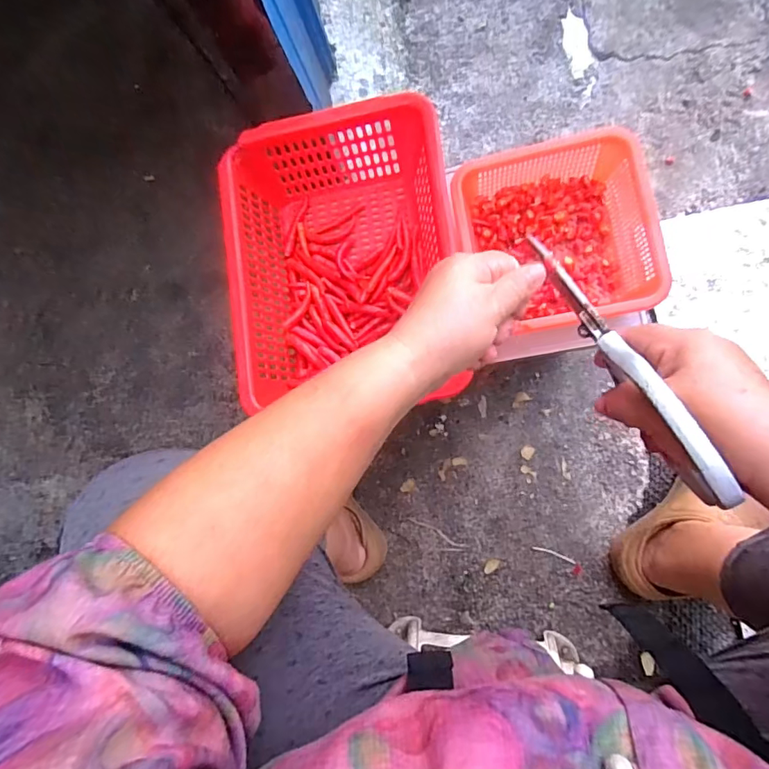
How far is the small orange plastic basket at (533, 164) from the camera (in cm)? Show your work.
Edge pixels: (463, 244), (656, 199)
Real size ≈ 19.4 cm
Apparent size = √((656 − 463)² + (244 − 199)²) = 198 px
Focal length ≈ 480 px
Depth = focal length × real size ÷ apparent size = 480 × 19.4 ÷ 198 = 47.0 cm
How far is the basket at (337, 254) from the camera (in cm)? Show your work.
Edge pixels: (275, 120), (275, 400)
Real size ≈ 28.8 cm
Apparent size = 400 − 120 = 280 px
Depth = focal length × real size ÷ apparent size = 480 × 28.8 ÷ 280 = 49.4 cm
